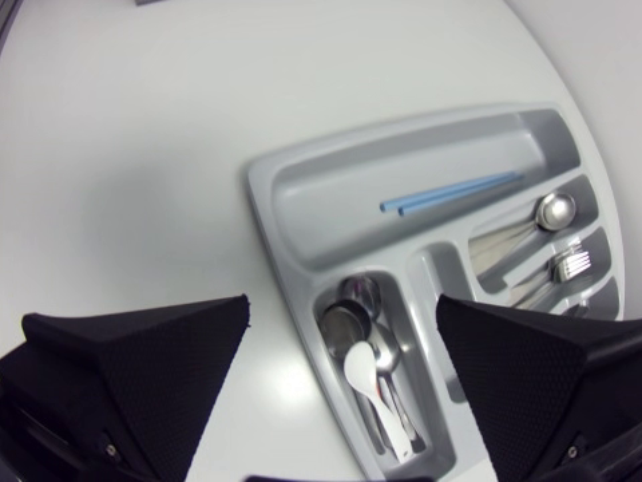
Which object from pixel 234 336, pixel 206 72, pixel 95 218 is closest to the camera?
pixel 234 336

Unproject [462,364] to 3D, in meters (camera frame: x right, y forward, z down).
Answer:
(0.043, 0.081, 0.039)

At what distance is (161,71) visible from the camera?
21.7 cm

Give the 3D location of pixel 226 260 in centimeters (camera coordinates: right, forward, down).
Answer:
(-6.7, 20.8, 1.4)

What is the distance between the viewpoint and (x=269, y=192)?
0.627 feet

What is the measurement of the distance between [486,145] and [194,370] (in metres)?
0.33

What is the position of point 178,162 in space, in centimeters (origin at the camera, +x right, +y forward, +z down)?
(-11.0, 21.0, -5.8)

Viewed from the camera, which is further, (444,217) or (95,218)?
(444,217)

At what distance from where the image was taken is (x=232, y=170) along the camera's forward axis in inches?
8.61

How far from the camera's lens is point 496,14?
0.36 meters

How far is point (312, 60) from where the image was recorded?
251mm

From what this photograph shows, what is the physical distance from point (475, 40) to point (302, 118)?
30.3cm

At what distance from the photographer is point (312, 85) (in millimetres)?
246

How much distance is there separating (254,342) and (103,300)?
0.393ft

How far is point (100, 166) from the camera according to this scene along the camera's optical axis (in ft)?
0.64

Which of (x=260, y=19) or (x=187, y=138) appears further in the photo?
(x=260, y=19)

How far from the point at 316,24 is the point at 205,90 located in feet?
0.46

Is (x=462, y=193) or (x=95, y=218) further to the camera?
(x=462, y=193)

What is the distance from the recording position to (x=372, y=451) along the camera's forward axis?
18.2 cm

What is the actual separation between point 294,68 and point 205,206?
14.8 centimetres

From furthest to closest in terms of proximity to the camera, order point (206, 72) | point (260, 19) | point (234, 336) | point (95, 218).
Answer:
point (260, 19)
point (206, 72)
point (95, 218)
point (234, 336)

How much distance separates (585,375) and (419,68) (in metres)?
0.33

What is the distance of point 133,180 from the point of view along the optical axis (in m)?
0.20
